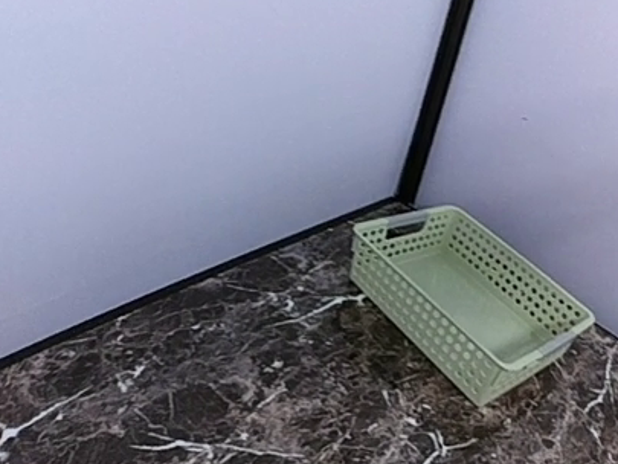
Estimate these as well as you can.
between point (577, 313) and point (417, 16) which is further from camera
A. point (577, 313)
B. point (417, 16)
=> B
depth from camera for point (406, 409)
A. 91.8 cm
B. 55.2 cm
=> B
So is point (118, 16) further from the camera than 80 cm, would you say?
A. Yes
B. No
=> B
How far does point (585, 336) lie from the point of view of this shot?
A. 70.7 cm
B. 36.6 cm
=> A
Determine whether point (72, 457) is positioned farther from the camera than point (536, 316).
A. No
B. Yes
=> A
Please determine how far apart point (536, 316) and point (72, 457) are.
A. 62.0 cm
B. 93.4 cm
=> A
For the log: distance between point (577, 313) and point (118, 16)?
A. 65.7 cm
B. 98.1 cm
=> A
